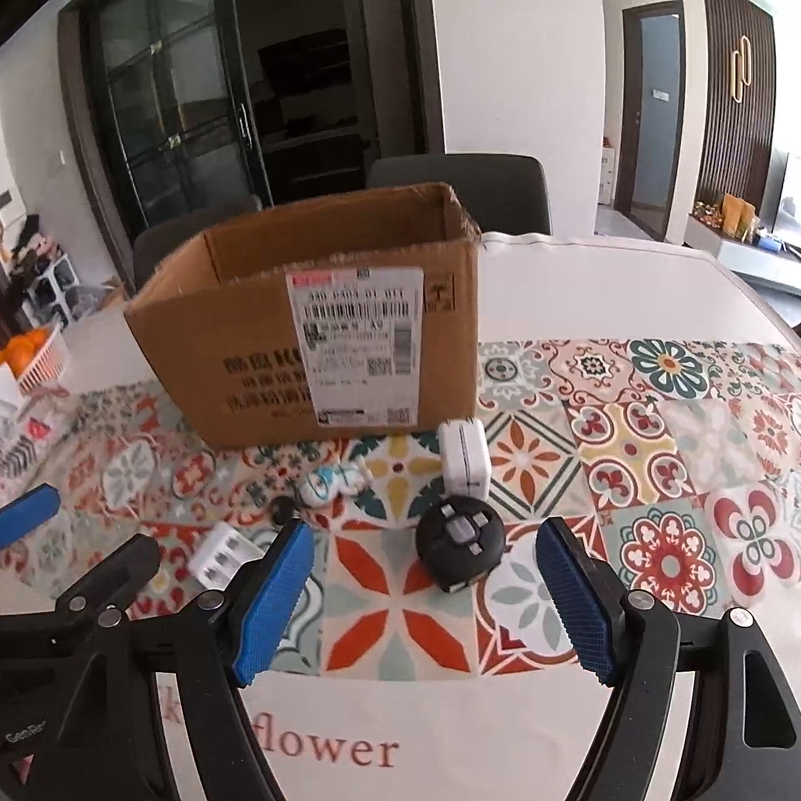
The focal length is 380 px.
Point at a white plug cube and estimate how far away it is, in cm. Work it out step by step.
Location: (464, 459)
Edges: (460, 419), (470, 496)
Apparent span = √((470 - 460)² + (496 - 419)²) = 78 px
True span ≈ 4.9 cm
Distance from the camera = focal length × true span / apparent span = 380 × 4.9 / 78 = 23.9 cm
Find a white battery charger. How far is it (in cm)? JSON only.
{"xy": [223, 553], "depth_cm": 22.8}
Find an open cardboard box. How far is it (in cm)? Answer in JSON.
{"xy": [321, 345], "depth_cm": 22.3}
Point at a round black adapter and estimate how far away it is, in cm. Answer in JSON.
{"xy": [459, 543], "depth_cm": 20.8}
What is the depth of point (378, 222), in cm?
29.5
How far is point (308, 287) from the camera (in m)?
0.19
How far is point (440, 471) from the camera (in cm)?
27.4
